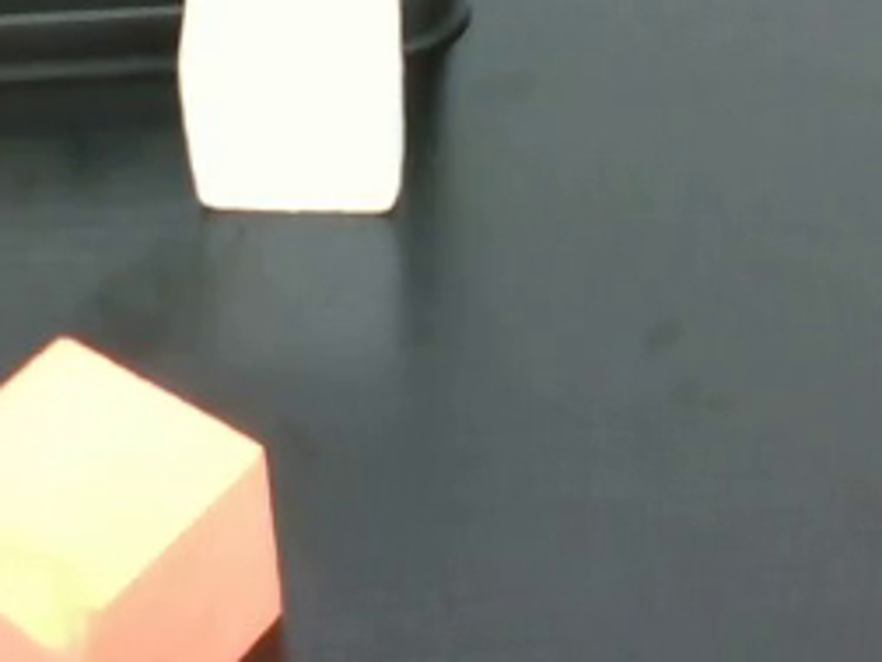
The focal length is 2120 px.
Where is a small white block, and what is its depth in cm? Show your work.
Location: (292, 47)
Endpoints: (180, 85), (400, 85)
Apparent size = 400 - 180 = 220 px
True size ≈ 3.7 cm
Distance = focal length * true size / apparent size = 2120 * 3.7 / 220 = 35.7 cm
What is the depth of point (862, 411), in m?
0.340
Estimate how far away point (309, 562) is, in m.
0.318
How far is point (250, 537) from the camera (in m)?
0.292
